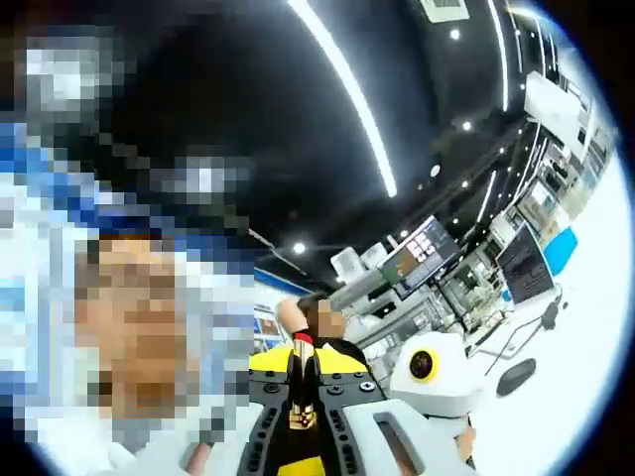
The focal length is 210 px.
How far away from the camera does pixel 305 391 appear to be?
75 mm

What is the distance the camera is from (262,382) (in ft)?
0.21

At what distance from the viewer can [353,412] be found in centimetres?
5.3
